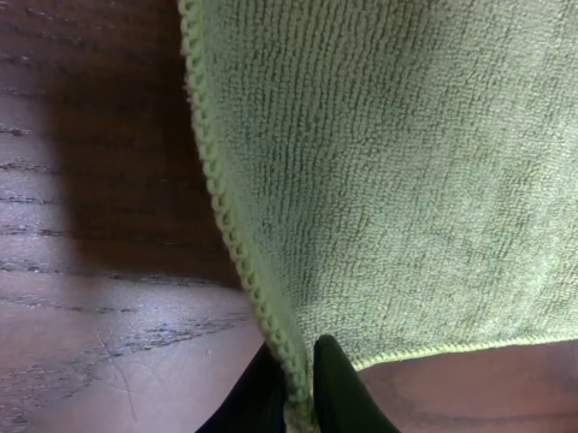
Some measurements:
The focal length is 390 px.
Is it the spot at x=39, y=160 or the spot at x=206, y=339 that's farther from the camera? spot at x=206, y=339
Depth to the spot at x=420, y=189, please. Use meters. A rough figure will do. 0.11
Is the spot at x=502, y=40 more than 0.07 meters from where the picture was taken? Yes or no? yes
